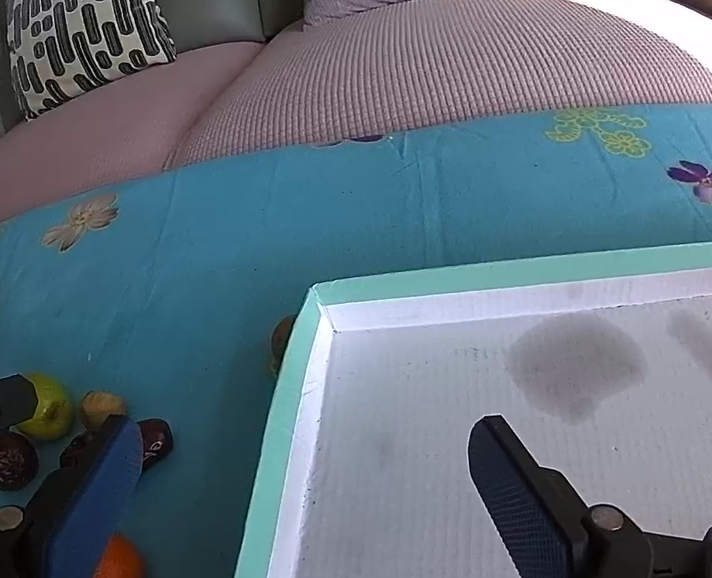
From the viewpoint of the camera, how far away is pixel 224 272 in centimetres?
27.7

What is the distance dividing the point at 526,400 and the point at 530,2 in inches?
20.55

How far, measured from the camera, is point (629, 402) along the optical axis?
0.530 feet

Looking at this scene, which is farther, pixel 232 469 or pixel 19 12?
pixel 19 12

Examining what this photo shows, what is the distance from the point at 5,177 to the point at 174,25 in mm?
448

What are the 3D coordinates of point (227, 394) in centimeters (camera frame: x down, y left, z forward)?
(5.0, 6.0, 21.5)

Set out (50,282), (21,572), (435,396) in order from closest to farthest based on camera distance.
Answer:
(21,572) → (435,396) → (50,282)

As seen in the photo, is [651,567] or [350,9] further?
[350,9]

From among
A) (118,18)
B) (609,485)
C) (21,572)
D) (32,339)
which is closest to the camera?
(21,572)

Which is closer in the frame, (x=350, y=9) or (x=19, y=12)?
(x=350, y=9)

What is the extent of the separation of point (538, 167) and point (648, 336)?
0.453ft

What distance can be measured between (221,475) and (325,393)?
2.25 inches

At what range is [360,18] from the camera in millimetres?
592

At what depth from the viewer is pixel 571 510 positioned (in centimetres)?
7.2

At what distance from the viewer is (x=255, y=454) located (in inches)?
7.51

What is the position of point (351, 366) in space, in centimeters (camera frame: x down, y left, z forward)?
(3.3, 0.2, 20.5)

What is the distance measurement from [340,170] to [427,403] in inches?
7.59

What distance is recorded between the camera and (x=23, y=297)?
315 mm

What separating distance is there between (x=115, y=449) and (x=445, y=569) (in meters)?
0.113

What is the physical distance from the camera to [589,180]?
258 millimetres

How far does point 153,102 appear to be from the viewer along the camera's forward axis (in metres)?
0.601

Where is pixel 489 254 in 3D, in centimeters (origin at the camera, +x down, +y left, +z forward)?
(-1.8, -6.9, 23.8)

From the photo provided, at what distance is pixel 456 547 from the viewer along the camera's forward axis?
0.469 ft
